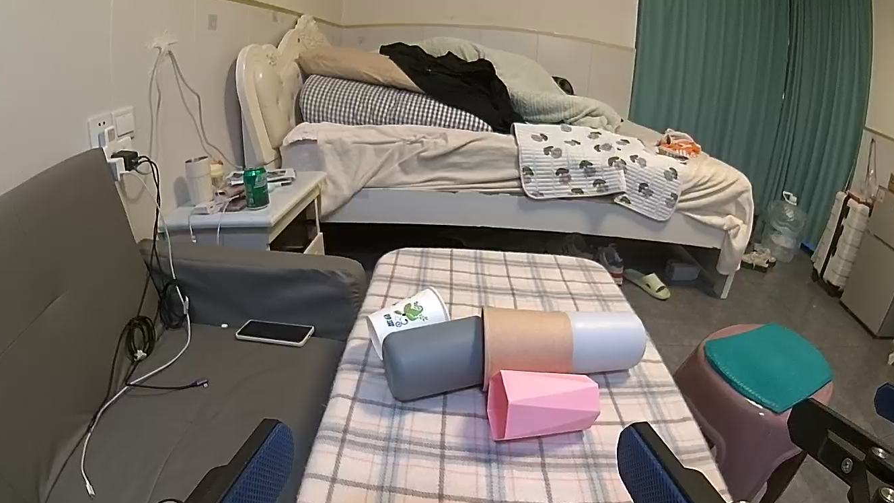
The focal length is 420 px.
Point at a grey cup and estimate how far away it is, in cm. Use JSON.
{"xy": [433, 358], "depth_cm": 39.6}
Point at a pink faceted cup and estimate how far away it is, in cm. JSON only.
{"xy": [541, 406], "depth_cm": 34.8}
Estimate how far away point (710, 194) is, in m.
1.416
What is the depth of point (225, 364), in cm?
72.2
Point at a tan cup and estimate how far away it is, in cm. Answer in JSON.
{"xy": [525, 340], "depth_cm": 39.4}
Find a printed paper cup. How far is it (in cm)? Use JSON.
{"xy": [408, 313], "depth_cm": 45.0}
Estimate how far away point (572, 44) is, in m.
2.394
